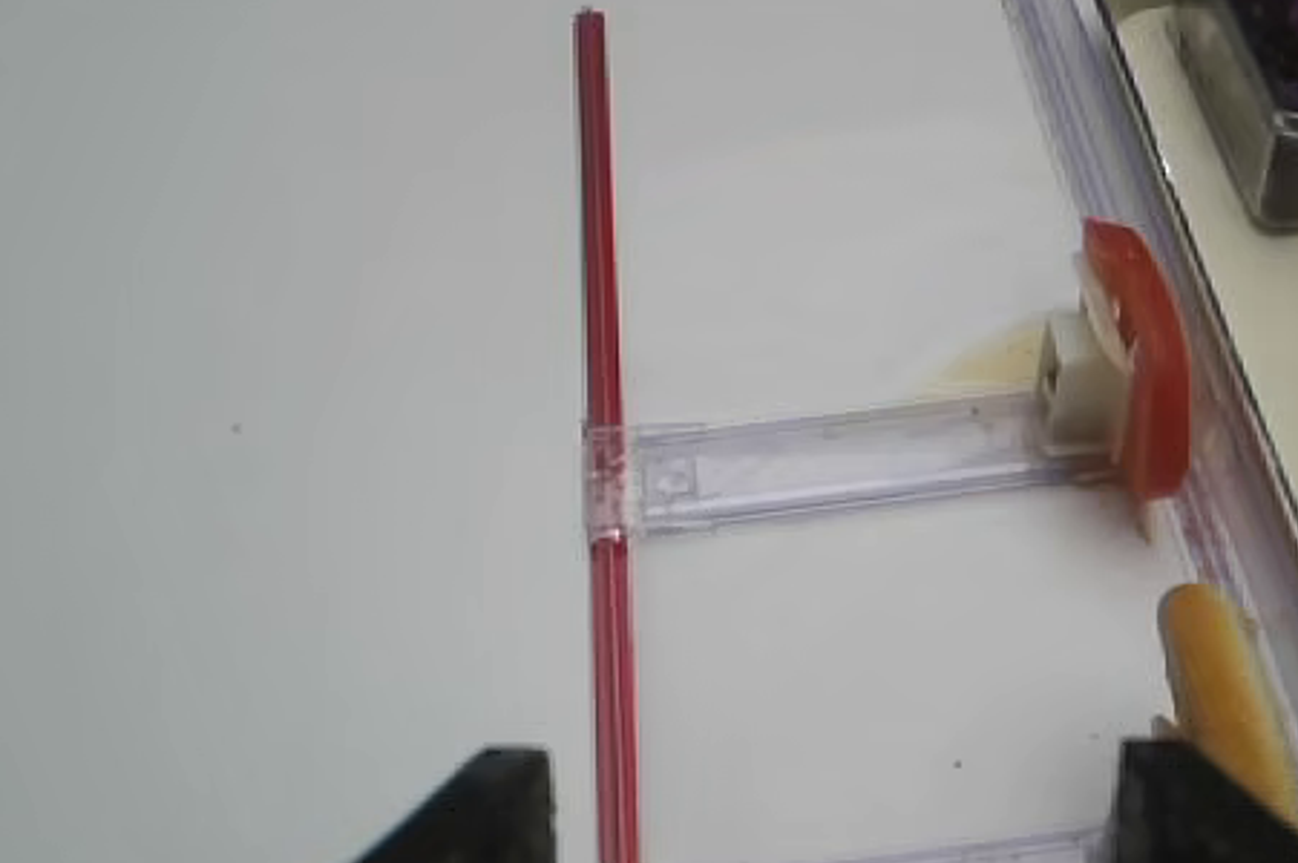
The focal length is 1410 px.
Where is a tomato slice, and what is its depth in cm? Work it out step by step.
Position in the image: (1152, 453)
Edge pixels: (1125, 228), (1167, 496)
Size in the image = √((1167 - 1125)² + (496 - 228)²) = 271 px
True size ≈ 7.5 cm
Distance = focal length × true size / size in the image = 1410 × 7.5 / 271 = 39.0 cm
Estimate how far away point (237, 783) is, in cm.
36.7
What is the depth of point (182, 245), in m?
0.482
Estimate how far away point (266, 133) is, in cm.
51.4
